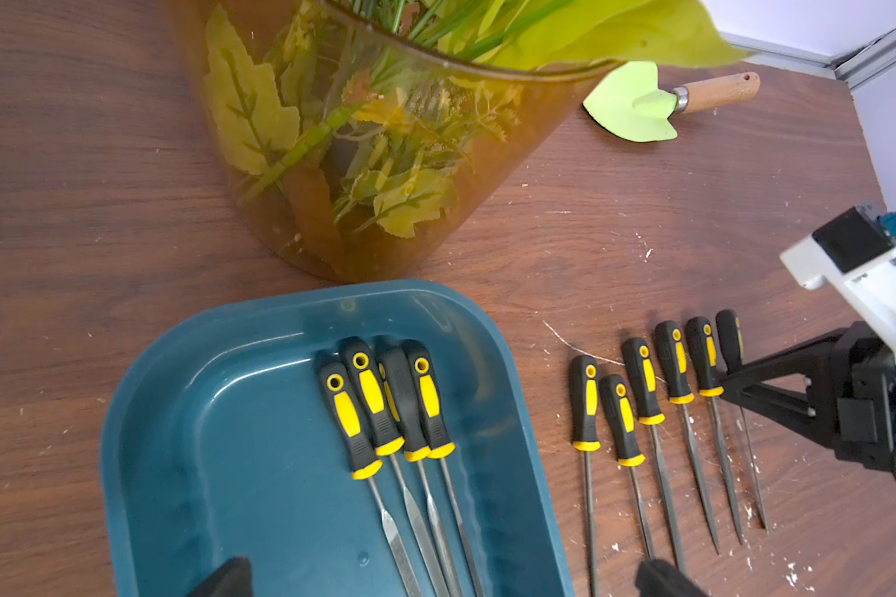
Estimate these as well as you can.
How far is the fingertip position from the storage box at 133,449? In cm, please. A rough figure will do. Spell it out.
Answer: Twelve centimetres.
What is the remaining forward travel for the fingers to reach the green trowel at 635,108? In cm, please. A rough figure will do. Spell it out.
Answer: Thirty-five centimetres.
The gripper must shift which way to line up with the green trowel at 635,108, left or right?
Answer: Right.
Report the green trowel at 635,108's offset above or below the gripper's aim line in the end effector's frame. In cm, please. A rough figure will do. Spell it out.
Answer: Up: ten centimetres.
